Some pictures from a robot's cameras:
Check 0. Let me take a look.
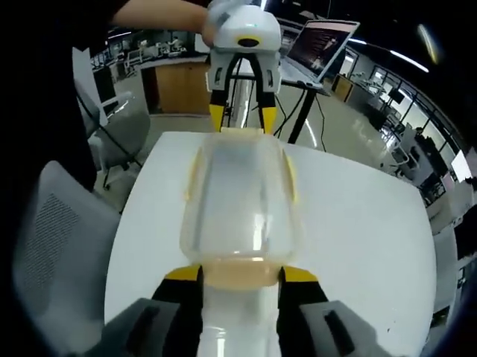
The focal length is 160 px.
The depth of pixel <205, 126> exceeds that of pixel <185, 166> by 1.31 metres.
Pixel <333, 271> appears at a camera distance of 0.21 metres.
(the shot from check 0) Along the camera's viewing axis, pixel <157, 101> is 1.62 metres out.
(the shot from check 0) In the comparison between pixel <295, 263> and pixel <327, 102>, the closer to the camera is pixel <295, 263>.
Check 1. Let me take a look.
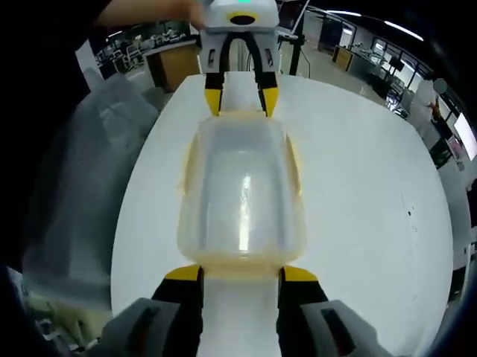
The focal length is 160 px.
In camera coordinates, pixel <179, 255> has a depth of 0.18 metres.
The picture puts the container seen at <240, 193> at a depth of 0.21 metres.
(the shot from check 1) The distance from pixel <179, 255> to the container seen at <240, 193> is 0.12 metres.
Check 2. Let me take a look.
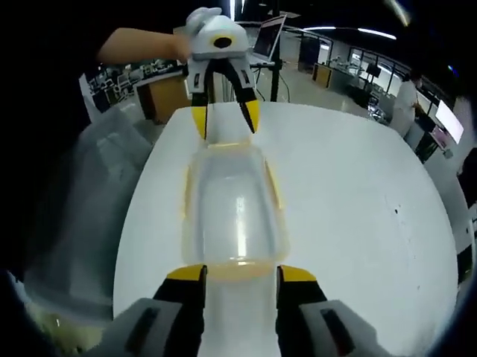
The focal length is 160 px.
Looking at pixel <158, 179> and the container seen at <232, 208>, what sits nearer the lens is the container seen at <232, 208>.
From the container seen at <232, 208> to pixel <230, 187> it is 0.04 metres.
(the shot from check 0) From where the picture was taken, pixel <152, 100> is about 1.54 metres away.
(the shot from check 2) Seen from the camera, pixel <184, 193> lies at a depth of 0.27 metres.
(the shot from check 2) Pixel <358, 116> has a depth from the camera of 2.43 metres.
